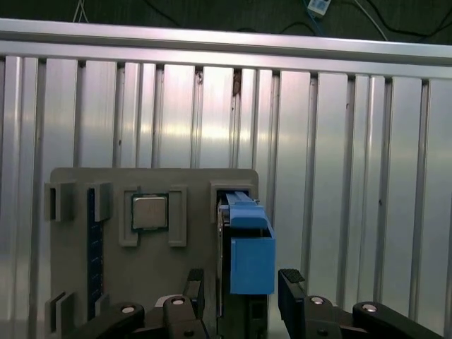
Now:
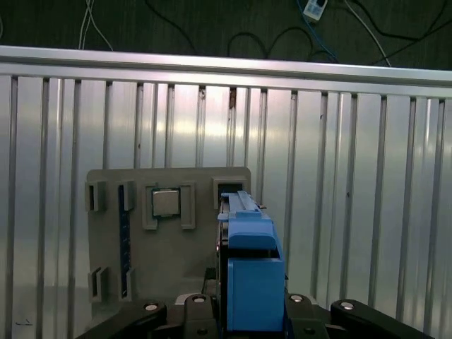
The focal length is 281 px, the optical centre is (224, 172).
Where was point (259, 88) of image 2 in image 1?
[270, 70]
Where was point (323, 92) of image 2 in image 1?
[349, 75]
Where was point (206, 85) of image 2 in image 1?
[204, 66]
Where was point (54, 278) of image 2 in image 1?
[10, 310]
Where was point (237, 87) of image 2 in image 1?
[243, 68]
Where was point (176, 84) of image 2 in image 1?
[166, 64]
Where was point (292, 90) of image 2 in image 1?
[311, 72]
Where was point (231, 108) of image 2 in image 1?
[235, 95]
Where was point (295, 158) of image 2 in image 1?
[315, 158]
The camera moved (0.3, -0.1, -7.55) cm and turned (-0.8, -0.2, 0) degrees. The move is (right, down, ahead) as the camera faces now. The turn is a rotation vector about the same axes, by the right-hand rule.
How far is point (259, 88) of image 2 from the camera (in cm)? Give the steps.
Match in image 1: (270, 70)
Lens distortion: small
With the camera's turn undone = (270, 70) rotated by (0.8, 0.2, 0) degrees = (271, 65)
Shift in y = 65 - 88 = -23 px
Pixels from centre = 65 - 172 = -107 px
Depth = (focal length · move down - pixels from centre · move ahead) / shift = (281 · (-0.1) - (-107) · (-7.55)) / (-23) = (-28.1 - 807.85) / (-23) = -835.95 / (-23) = 36.3 cm
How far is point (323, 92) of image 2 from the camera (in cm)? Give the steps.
Match in image 1: (349, 75)
Lens distortion: small
With the camera's turn undone = (349, 75) rotated by (0.8, 0.2, 0) degrees = (351, 70)
Shift in x = 351 - 323 = 28 px
Pixels from centre = 351 - 224 = 127 px
Depth = (focal length · move right - pixels from centre · move ahead) / shift = (281 · 0.3 - 127 · (-7.55)) / 28 = (84.3 - (-958.85)) / 28 = 1043.15 / 28 = 37.3 cm
